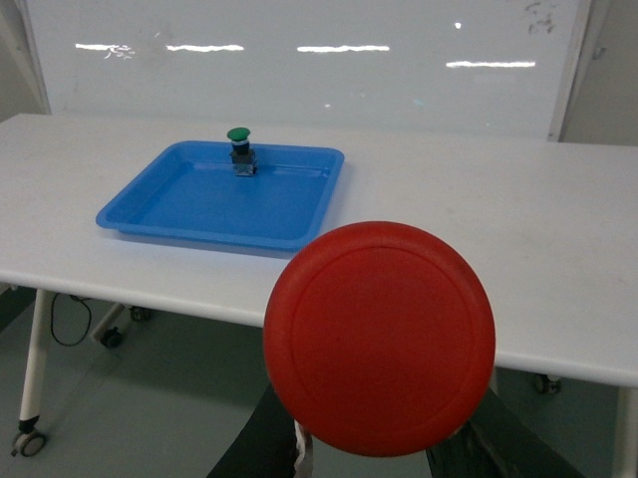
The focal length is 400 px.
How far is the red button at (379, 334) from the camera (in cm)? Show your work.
Physical size ≈ 3.8 cm
Edges: (379, 221), (379, 455)
Apparent size = 455 - 221 = 234 px
Depth = focal length · physical size / apparent size = 400 · 3.8 / 234 = 6.5 cm
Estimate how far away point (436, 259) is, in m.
0.064
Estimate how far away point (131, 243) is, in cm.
57.2
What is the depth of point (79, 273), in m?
0.532
